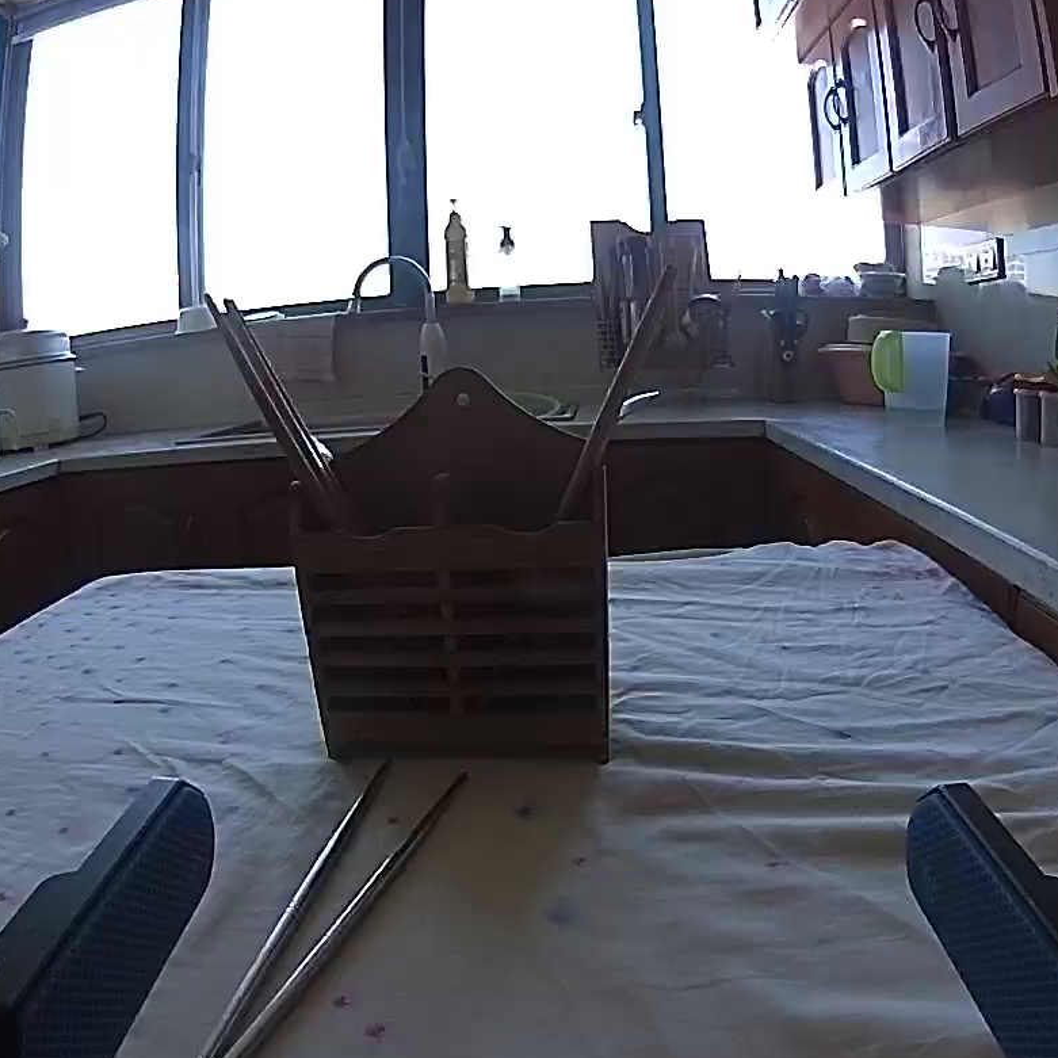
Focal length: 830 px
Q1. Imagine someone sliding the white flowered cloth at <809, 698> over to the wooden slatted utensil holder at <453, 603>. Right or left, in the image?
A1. Left

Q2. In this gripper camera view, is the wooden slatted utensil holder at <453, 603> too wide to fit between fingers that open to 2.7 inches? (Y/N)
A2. Y

